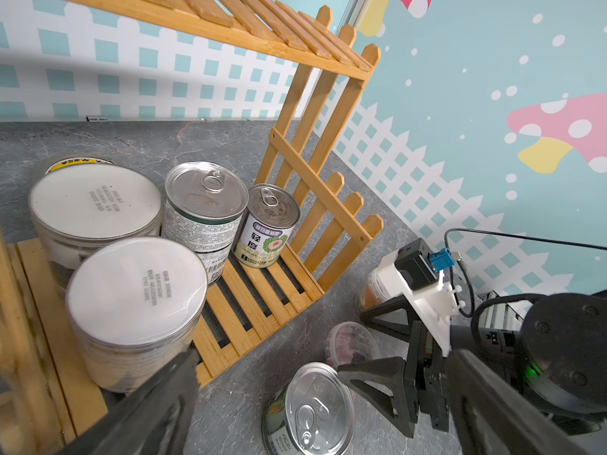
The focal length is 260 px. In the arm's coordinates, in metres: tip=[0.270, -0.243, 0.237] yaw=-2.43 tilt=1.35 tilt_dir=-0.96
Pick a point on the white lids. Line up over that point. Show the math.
White lids: pixel (138, 290)
Where the gripper would land: below the image
Error right in the image ≈ -0.094 m
Error up in the image ≈ 0.069 m
Image right, in the arm's axes = (cos(yaw), sin(yaw)) = (cos(-2.43), sin(-2.43)) = (-0.757, -0.653)
Image up, in the arm's axes = (-sin(yaw), cos(yaw)) = (0.653, -0.757)
Move = error right * image right + error up * image up = -0.094 * (-0.757, -0.653) + 0.069 * (0.653, -0.757) = (0.116, 0.009) m
Target = tip + move = (0.270, -0.243) + (0.116, 0.009) = (0.386, -0.234) m
Length of the move = sqrt(0.116^2 + 0.009^2) = 0.116 m
Lined up before moving (within 0.02 m)? 0.116 >= 0.02, so no
